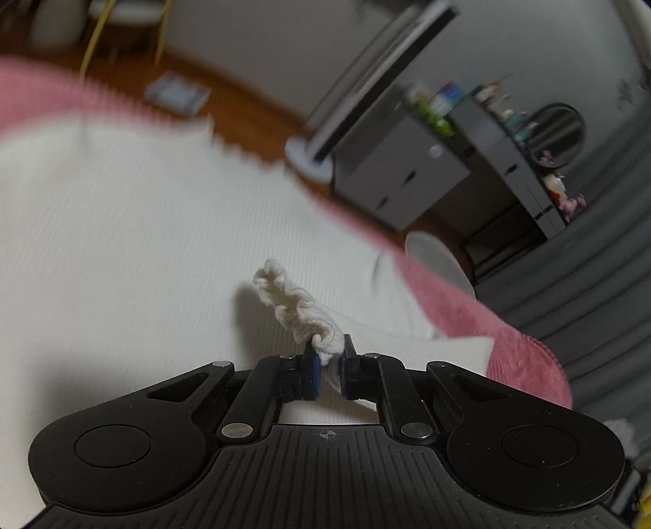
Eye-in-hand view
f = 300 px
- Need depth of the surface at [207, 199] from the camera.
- Roughly 22.9 cm.
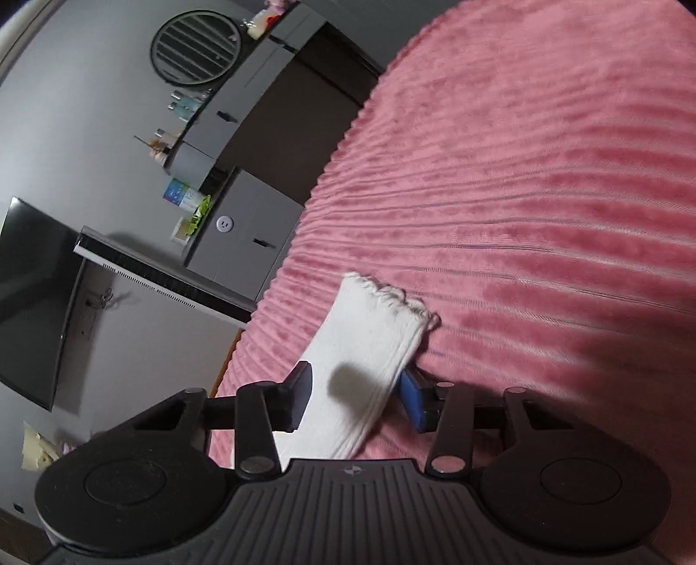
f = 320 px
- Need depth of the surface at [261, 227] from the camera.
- Roughly 108.6 cm.
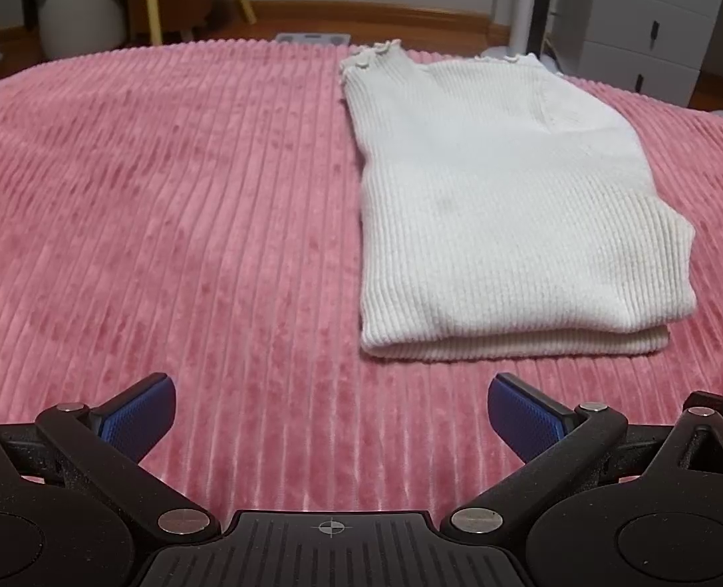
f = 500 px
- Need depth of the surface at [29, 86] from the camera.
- Roughly 45.2 cm.
